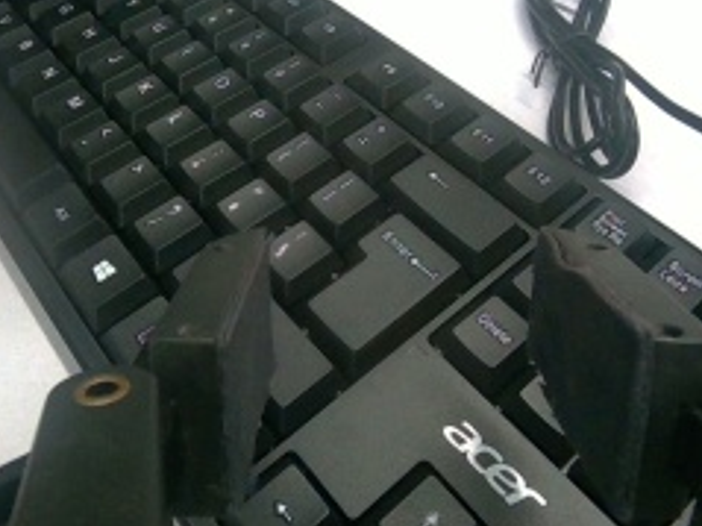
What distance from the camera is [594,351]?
82mm

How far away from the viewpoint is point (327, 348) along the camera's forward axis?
142 mm

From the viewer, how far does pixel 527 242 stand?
156 mm

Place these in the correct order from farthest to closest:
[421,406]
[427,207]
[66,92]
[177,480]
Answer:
[66,92], [427,207], [421,406], [177,480]

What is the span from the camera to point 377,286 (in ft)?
0.479

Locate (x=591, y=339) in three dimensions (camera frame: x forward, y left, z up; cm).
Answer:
(8.2, -3.1, -1.0)

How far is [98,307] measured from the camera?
0.485ft

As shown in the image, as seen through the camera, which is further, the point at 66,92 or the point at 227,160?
the point at 66,92

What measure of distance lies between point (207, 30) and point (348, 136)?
2.58 inches

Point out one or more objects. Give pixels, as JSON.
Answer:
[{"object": "coiled cable", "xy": [583, 54]}]

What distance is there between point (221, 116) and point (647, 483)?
0.480 feet

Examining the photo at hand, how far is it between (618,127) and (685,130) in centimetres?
4.1

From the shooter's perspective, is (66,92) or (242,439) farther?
(66,92)

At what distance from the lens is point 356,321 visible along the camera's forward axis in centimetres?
14.1

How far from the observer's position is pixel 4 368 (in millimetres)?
160

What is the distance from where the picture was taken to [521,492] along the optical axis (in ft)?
0.406

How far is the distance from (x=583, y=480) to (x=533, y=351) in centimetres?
4.2

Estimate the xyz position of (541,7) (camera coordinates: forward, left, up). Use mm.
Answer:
(231, -70, 94)
